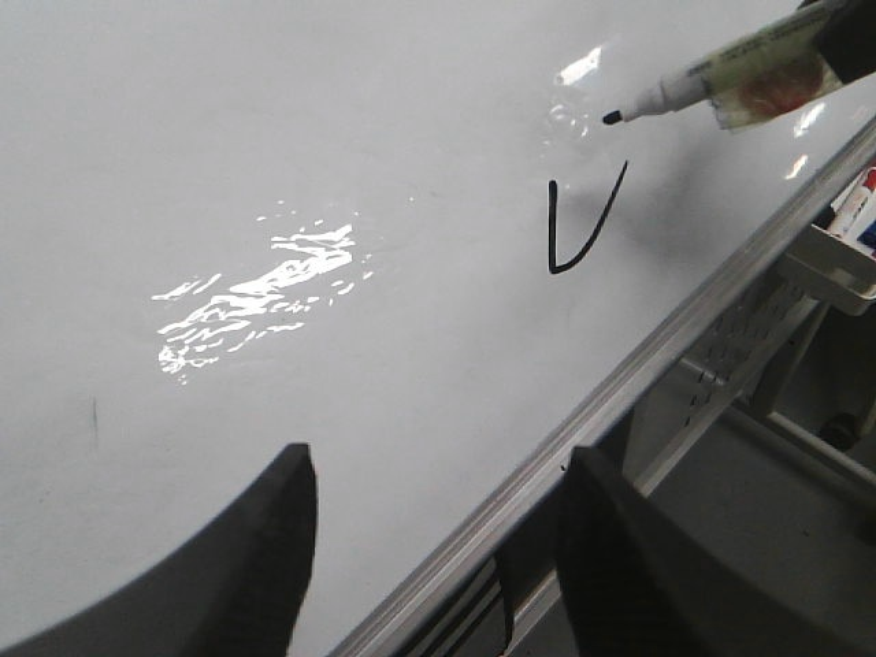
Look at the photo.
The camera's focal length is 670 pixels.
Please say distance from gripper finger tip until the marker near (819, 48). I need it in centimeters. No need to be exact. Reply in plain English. Straight-line range from the fingertips to the marker near (819, 48): 21 centimetres.
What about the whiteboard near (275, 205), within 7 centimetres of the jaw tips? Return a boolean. False
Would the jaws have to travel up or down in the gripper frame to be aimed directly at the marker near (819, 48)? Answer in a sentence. In the gripper's own frame, pointing straight at the marker near (819, 48) requires the gripper to move up.
